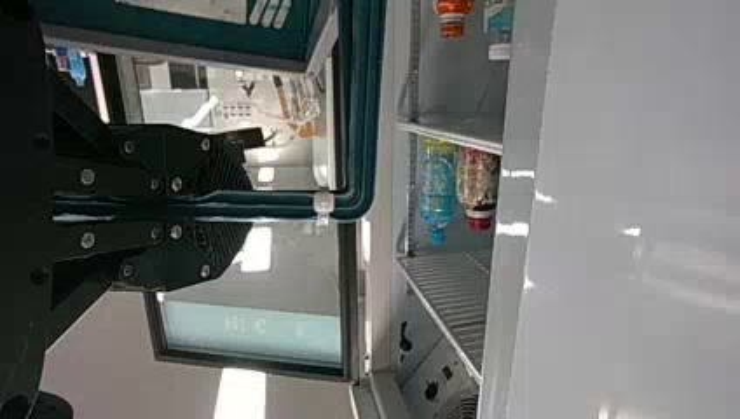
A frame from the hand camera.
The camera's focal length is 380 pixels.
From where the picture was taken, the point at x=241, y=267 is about 69.7cm away.
